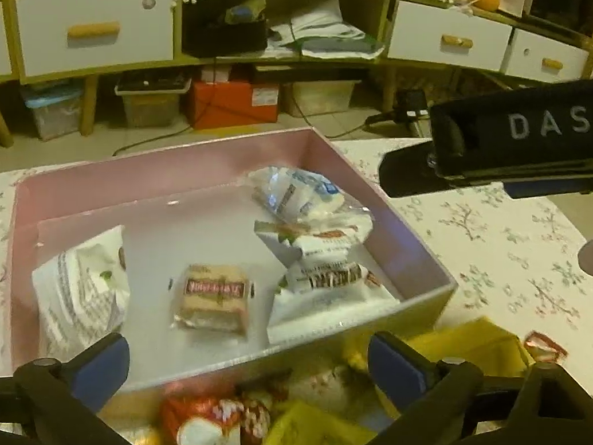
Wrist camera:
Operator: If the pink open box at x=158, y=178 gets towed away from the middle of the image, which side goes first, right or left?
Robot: Left.
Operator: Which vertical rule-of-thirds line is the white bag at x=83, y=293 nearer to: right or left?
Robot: Left.
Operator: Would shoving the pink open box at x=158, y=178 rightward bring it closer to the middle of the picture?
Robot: Yes.
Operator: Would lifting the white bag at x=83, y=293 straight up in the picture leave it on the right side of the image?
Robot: No.
